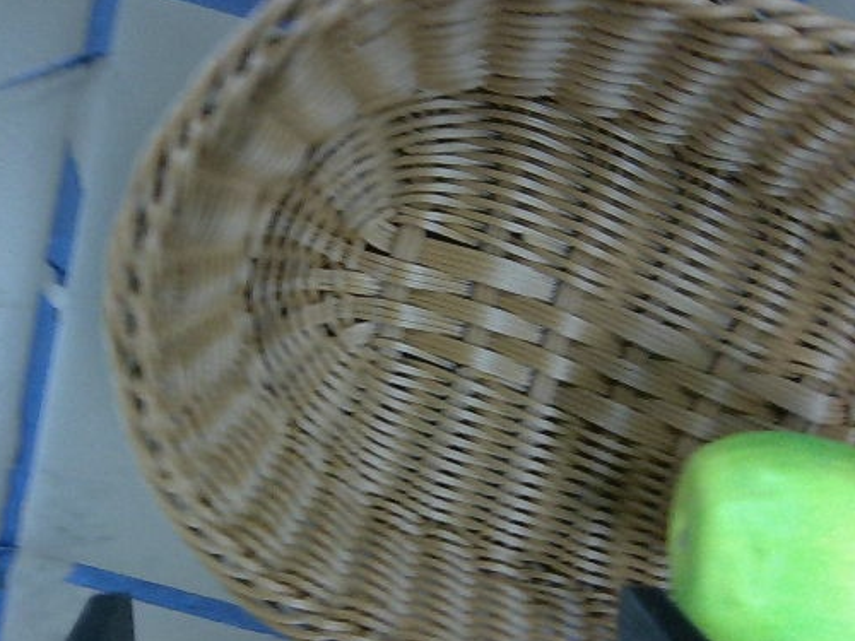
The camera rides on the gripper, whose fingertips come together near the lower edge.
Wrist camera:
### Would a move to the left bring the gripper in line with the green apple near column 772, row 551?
no

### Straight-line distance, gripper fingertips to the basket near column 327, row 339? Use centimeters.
14.9 centimeters

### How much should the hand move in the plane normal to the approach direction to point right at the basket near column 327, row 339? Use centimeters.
0.7 centimeters left, then 3.9 centimeters up

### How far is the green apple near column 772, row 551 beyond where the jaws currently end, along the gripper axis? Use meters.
0.085 meters

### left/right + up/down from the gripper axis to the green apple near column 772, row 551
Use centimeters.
13.1 centimeters right, then 2.2 centimeters down

